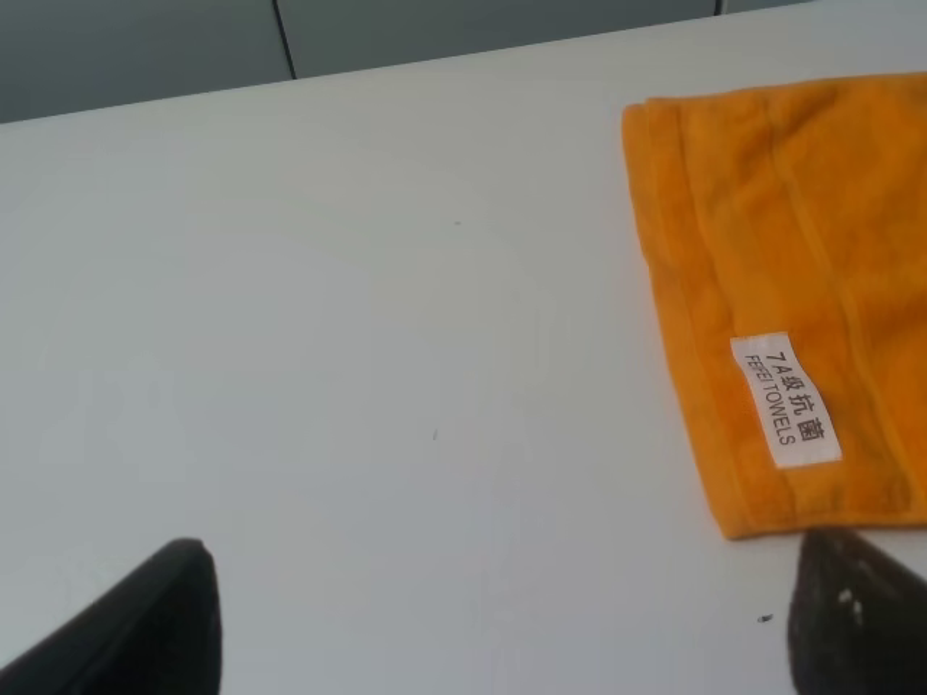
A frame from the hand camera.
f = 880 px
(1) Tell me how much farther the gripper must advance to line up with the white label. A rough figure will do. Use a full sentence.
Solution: The forward distance from the fingertips along the gripper's pointing direction to the white label is 11 in.
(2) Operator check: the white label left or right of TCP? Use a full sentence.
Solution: The side of the gripper that the white label is on is the right.
